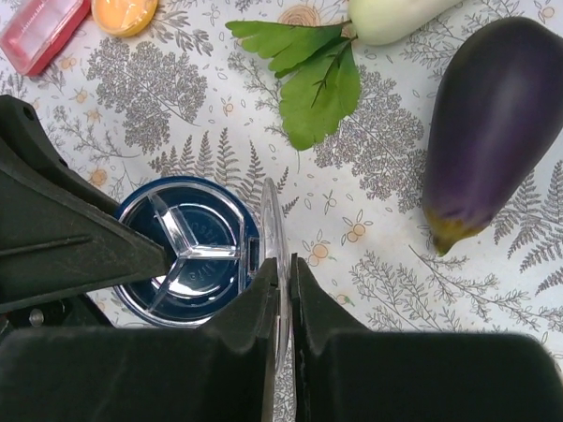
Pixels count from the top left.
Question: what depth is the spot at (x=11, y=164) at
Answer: 154 mm

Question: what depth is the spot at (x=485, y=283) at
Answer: 264 mm

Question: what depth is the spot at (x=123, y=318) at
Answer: 365 mm

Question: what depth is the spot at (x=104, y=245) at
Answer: 164 mm

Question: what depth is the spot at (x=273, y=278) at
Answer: 119 mm

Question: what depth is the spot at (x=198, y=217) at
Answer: 183 mm

